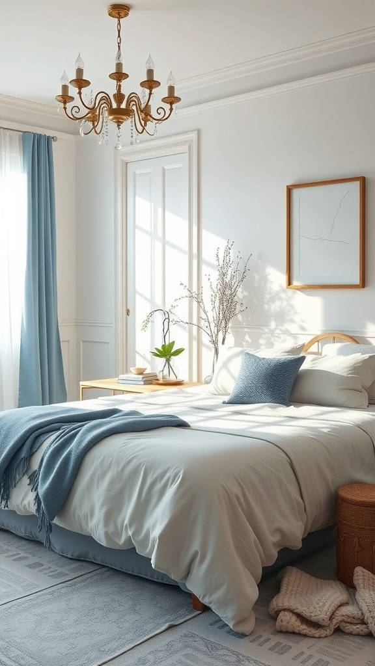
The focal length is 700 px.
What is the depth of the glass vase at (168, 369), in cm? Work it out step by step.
Endpoints: (168, 359), (168, 382)
Actual size ~ 17.6 cm
Size in pixels = 382 - 359 = 23 px
Distance = focal length * actual size / size in pixels = 700 * 17.6 / 23 = 535.7 cm
